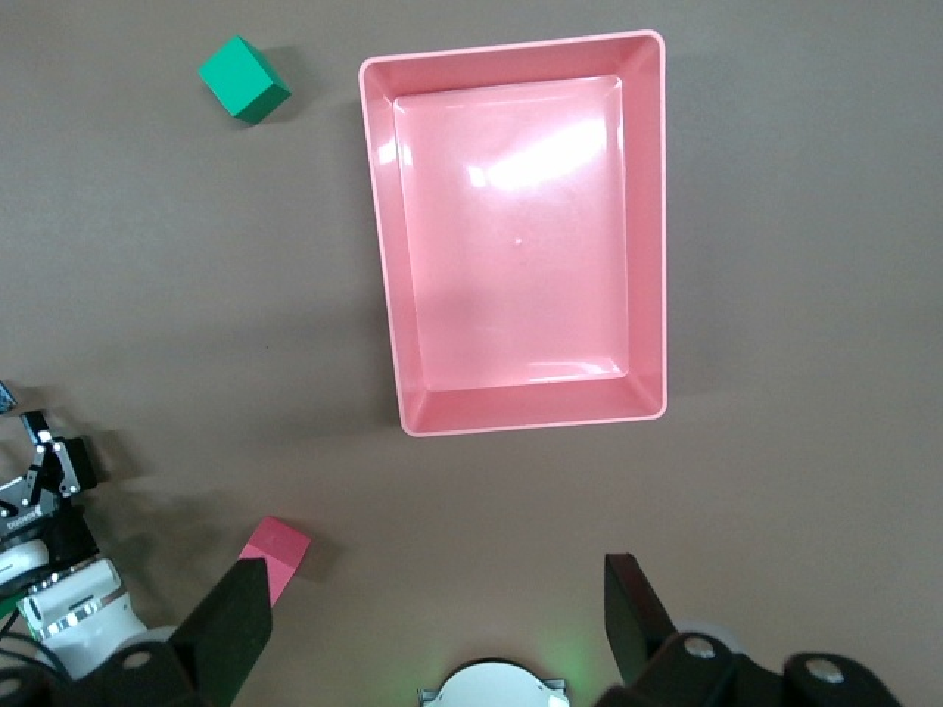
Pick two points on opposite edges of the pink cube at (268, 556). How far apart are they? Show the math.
Actual size ≈ 5.9 cm
Edge pixels: (248, 543), (294, 572)
Apparent size = √((294 − 248)² + (572 − 543)²) = 54 px
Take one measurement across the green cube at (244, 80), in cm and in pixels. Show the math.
Actual size ≈ 5.5 cm
Edge pixels: (220, 101), (268, 62)
Apparent size = √((268 − 220)² + (101 − 62)²) = 62 px
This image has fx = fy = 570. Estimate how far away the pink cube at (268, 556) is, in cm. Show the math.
Distance = focal length × actual size / apparent size = 570 × 5.9 / 54 = 62.3 cm
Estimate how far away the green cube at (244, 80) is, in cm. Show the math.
Distance = focal length × actual size / apparent size = 570 × 5.5 / 62 = 50.6 cm
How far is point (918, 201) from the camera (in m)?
0.550
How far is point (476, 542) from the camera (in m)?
0.662
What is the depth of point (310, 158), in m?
0.557
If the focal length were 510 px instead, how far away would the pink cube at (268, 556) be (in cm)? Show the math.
Distance = focal length × actual size / apparent size = 510 × 5.9 / 54 = 55.7 cm
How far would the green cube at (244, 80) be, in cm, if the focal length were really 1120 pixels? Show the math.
Distance = focal length × actual size / apparent size = 1120 × 5.5 / 62 = 99.4 cm
